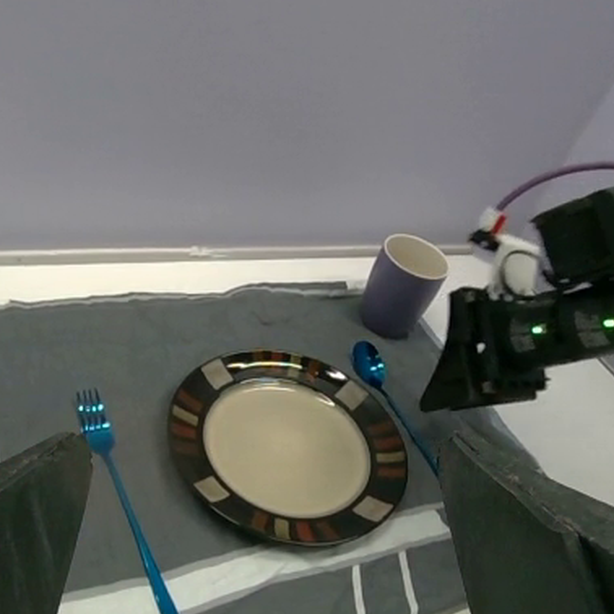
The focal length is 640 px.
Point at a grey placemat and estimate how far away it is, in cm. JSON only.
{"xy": [268, 609], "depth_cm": 46.9}
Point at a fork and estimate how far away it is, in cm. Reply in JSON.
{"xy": [95, 423], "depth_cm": 54.0}
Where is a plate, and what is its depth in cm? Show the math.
Location: (281, 444)
Opposite edges: (175, 391), (396, 502)
Size in pixels = sqrt((396 - 175)^2 + (502 - 391)^2) = 247 px
True size: about 22.0 cm
Depth = focal length * true size / size in pixels = 640 * 22.0 / 247 = 57.0 cm
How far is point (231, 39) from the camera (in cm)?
62.0
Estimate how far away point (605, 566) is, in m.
0.074
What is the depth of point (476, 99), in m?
0.798
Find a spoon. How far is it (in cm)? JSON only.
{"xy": [369, 363], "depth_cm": 68.5}
